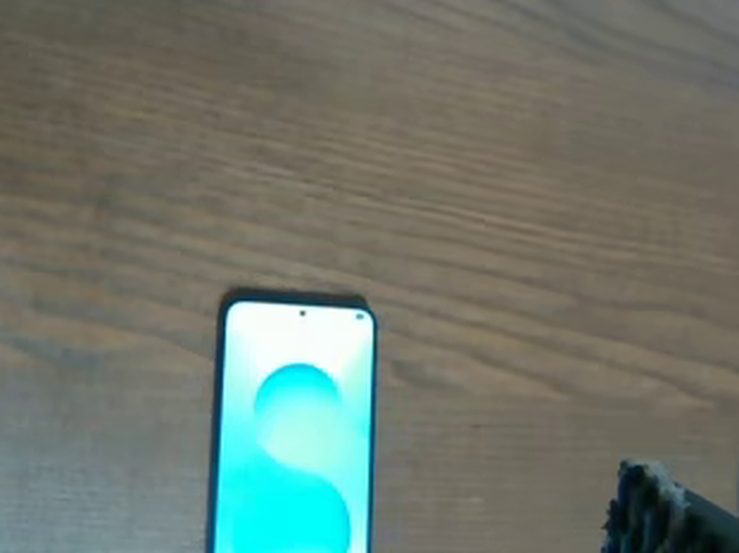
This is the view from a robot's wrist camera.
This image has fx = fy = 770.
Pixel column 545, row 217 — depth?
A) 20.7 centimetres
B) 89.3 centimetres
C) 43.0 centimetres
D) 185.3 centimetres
C)
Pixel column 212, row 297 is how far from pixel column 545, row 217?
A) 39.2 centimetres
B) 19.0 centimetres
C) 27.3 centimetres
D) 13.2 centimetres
B)
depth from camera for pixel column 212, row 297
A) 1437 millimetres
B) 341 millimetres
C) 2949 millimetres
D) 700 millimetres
B)
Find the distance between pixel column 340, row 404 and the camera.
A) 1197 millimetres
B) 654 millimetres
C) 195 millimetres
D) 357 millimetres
D)
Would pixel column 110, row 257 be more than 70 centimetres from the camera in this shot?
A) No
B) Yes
A)
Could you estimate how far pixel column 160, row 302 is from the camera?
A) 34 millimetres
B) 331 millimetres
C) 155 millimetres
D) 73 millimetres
B)
